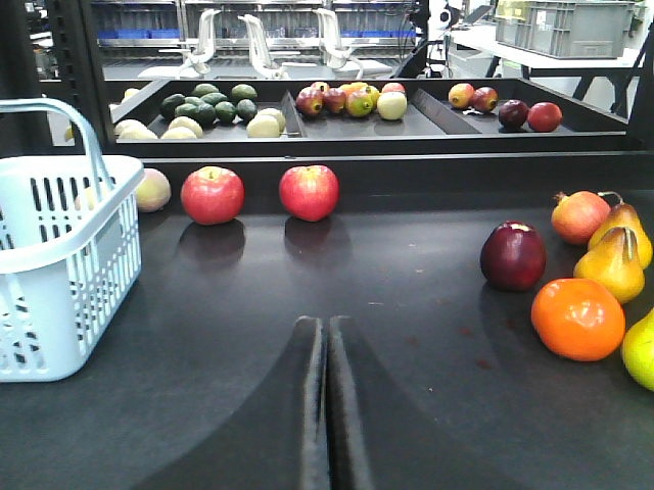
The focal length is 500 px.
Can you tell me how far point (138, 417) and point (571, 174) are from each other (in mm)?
841

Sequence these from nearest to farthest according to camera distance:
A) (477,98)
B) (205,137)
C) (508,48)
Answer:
(205,137), (477,98), (508,48)

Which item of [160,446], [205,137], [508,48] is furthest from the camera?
[508,48]

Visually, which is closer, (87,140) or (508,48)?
(87,140)

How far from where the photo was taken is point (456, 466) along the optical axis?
0.064 metres

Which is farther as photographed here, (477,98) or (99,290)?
(477,98)

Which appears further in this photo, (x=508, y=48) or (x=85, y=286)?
(x=508, y=48)

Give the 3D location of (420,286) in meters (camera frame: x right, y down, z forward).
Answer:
(0.124, 0.074, 0.651)

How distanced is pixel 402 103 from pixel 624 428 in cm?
113.0

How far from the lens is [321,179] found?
31.80 inches

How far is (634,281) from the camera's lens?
1.911ft

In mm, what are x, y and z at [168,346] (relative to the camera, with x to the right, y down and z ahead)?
(-166, 125, 542)

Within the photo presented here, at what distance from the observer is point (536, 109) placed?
1284 millimetres

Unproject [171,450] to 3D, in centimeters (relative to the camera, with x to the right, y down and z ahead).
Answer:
(-12.6, 18.2, 41.9)

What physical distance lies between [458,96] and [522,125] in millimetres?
251

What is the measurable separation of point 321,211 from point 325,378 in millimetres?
713

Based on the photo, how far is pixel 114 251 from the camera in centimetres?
56.5

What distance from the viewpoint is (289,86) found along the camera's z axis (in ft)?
5.468

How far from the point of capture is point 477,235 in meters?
0.790

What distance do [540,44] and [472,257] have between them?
1.920 metres

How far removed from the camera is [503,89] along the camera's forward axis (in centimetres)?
168.2

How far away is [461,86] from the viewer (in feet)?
5.134

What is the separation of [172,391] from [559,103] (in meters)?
1.295
